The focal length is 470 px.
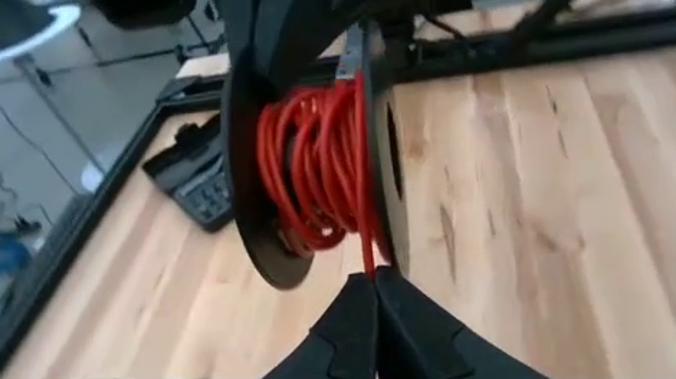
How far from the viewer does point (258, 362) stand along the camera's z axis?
395 millimetres

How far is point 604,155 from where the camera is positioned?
0.477m

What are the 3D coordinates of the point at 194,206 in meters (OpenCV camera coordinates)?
(-0.168, 0.020, 0.544)

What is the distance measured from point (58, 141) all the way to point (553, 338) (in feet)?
9.197

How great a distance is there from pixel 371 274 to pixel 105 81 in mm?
3334

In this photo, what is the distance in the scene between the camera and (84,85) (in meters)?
3.036

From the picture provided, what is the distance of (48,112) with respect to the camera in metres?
2.855

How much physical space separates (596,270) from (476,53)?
34.9 cm

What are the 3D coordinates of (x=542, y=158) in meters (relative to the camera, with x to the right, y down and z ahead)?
(0.214, -0.032, 0.494)

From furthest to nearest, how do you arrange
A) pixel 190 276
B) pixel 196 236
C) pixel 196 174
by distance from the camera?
pixel 196 174, pixel 196 236, pixel 190 276

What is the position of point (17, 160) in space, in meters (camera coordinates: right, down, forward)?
(-1.746, -0.160, 2.495)

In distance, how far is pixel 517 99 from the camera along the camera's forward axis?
57.7cm

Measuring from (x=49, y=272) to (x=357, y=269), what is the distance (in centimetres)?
36.3

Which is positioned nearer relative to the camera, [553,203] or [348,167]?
[348,167]

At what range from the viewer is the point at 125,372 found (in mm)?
419

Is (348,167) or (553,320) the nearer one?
(348,167)

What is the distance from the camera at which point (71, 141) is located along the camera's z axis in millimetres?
2506

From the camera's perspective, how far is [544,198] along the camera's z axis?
1.492 feet

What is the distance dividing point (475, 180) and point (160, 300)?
0.352m

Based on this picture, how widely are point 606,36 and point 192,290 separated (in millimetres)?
587

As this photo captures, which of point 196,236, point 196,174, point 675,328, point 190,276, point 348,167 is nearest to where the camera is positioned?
point 348,167

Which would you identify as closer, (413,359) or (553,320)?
(413,359)

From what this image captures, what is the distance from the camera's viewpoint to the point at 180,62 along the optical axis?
2.871 m
